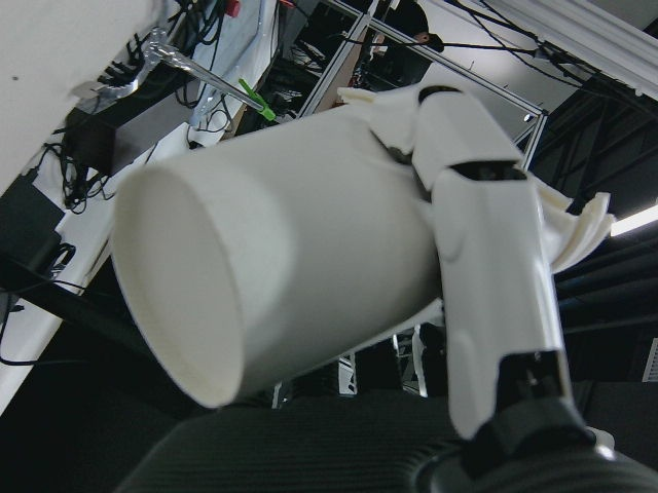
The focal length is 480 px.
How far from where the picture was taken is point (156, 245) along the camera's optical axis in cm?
9.9

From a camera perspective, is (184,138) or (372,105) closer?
(372,105)

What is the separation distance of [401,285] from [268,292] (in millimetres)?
27

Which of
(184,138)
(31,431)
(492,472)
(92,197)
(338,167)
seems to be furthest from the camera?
(184,138)

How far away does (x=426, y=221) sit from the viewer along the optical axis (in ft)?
0.316

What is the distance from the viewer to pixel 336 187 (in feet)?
0.309

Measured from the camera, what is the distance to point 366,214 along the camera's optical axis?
9.3 centimetres

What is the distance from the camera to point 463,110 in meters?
0.097

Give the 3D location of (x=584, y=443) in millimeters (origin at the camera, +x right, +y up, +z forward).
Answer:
(35, -27, 66)

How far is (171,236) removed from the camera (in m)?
0.094

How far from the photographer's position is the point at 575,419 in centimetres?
6.8

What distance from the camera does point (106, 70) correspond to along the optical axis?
51.0cm

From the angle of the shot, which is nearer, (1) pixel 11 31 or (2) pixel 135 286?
(2) pixel 135 286

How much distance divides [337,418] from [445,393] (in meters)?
0.071

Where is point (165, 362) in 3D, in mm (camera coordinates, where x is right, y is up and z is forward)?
(-37, -25, 105)

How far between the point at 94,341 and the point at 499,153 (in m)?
0.647

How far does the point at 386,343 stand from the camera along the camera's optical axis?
159 millimetres

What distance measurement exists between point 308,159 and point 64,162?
654mm

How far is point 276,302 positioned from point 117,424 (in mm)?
602

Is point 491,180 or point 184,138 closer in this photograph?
point 491,180

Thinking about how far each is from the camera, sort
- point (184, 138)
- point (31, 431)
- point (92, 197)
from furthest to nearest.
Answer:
1. point (184, 138)
2. point (92, 197)
3. point (31, 431)

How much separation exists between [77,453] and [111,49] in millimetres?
471

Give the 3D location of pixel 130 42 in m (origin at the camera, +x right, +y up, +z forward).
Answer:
(-0.220, 0.229, 0.523)
